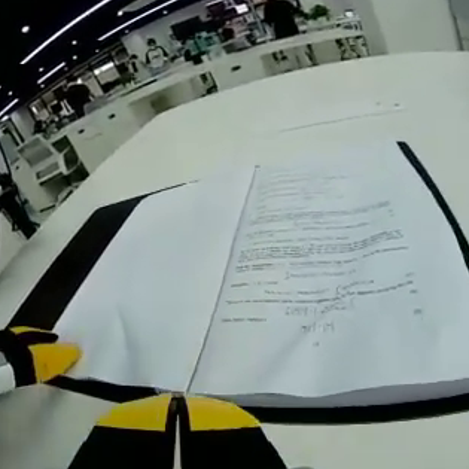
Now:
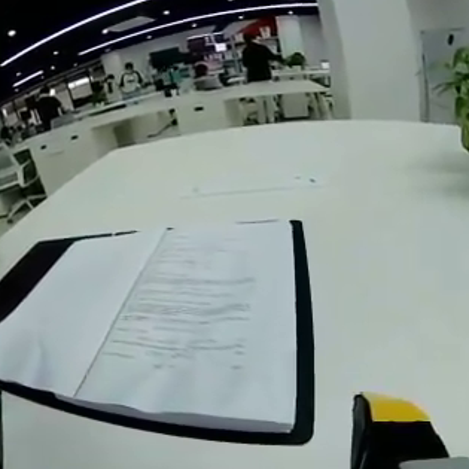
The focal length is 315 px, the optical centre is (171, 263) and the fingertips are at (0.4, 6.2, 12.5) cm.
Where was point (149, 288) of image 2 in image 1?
[262, 229]
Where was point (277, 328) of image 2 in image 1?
[443, 254]
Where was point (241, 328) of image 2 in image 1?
[402, 260]
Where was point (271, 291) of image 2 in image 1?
[416, 212]
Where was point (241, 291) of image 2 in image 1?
[381, 217]
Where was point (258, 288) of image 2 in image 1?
[399, 211]
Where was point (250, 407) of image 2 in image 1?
[447, 362]
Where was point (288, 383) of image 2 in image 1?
out of view
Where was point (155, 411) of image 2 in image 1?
[321, 394]
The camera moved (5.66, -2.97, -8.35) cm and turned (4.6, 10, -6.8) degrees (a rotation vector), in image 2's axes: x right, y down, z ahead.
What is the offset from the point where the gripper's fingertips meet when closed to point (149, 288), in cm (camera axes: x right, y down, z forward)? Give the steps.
In image 1: (262, 229)
Lens distortion: small
Corrected for the turn = (262, 229) rotated by (-4.6, -10, 6.8) degrees = (206, 263)
Shift in x = 206 - 149 = 57 px
Pixels from centre = 206 - 171 = 35 px
Depth = (focal length * move right - pixels from centre * move ahead) / shift = (315 * 5.66 - 35 * (-8.35)) / 57 = (1782.9 - (-292.25)) / 57 = 2075.15 / 57 = 36.4 cm
Right of the camera = (x - centre x) * depth / focal length = (149 - 171) * 36.4 / 315 = -2.5 cm
Down from the camera = (y - centre y) * depth / focal length = (288 - 263) * 36.4 / 315 = 2.9 cm
From the fingertips = (right, down, depth) - fingertips = (-2.5, 2.9, 36.4) - (0.4, 6.2, 12.5) = (-2.9, -3.3, 23.9) cm
Between the fingers? no
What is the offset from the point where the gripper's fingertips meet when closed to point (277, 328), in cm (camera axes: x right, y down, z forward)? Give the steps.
In image 1: (443, 254)
Lens distortion: too large to triangulate
Depth ~ 26.4 cm
Right of the camera ~ 9.5 cm
Down from the camera ~ 5.8 cm
From the fingertips = (right, down, depth) - fingertips = (9.5, 5.8, 26.4) - (0.4, 6.2, 12.5) = (9.1, -0.4, 13.9) cm
Between the fingers? no
